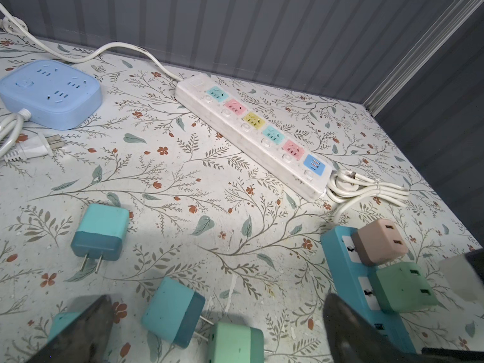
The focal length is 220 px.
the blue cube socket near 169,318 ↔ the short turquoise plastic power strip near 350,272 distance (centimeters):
22.1
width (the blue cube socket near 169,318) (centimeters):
4.4
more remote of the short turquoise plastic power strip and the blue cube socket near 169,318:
short turquoise plastic power strip
